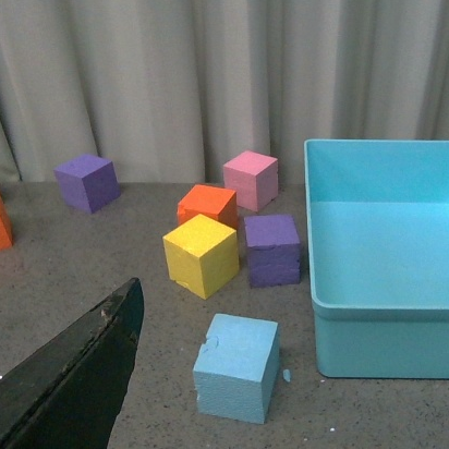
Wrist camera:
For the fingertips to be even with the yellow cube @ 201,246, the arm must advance 303 mm.
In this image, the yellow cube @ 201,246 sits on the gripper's left.
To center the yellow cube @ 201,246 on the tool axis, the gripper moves 92 mm left and 218 mm down.
